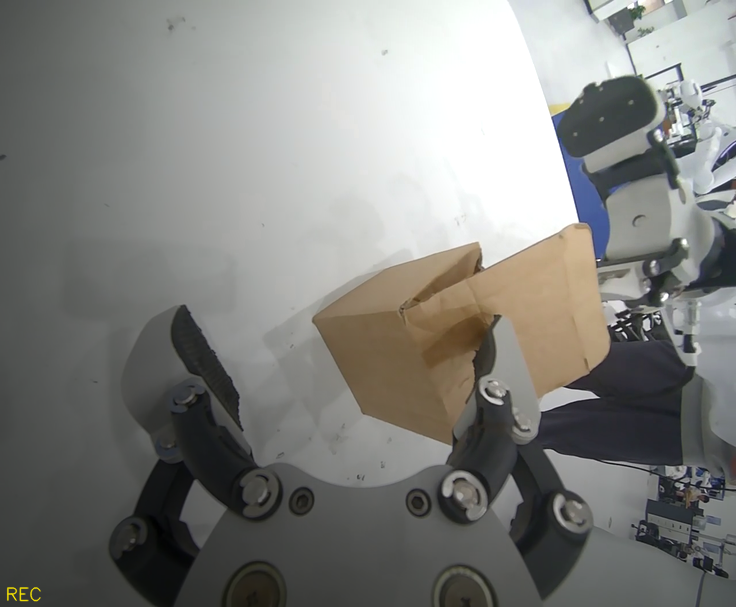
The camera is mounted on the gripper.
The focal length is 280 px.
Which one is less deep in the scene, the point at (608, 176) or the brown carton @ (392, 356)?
The brown carton @ (392, 356)

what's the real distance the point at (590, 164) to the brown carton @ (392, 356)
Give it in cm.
Roughly 20.1 centimeters

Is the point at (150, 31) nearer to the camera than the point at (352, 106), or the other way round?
The point at (150, 31)

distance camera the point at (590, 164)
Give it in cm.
Roughly 18.4 centimeters

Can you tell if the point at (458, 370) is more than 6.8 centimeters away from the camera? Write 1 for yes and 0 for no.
1

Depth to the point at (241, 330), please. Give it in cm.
Roughly 15.2 centimeters

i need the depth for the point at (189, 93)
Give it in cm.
Roughly 14.1 centimeters

